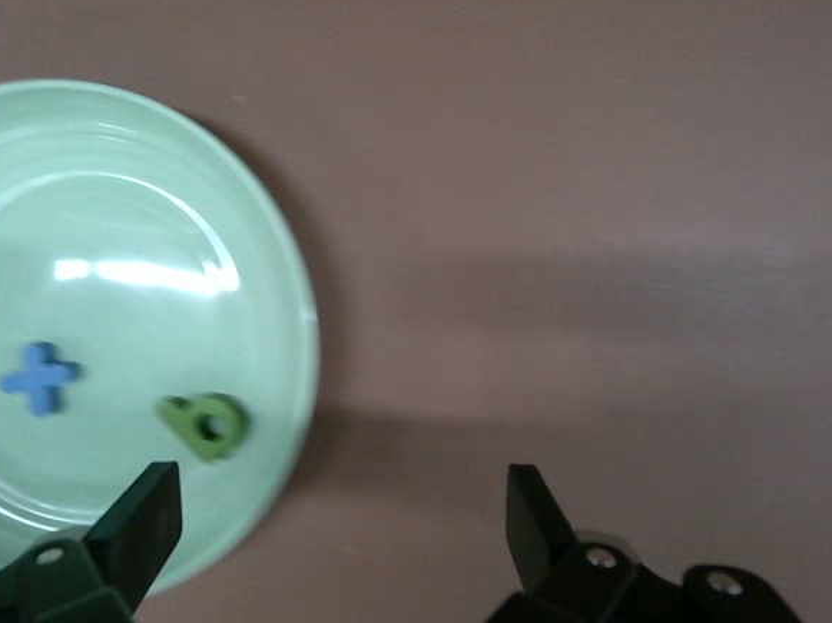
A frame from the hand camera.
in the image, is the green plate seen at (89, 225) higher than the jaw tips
Yes.
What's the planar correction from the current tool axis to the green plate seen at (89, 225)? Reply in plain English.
Slide 4.3 inches left and 3.2 inches up.
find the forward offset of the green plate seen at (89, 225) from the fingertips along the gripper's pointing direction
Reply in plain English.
Something like 2.8 inches.
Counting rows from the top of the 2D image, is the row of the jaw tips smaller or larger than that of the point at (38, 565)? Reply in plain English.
The row number is smaller for the jaw tips.
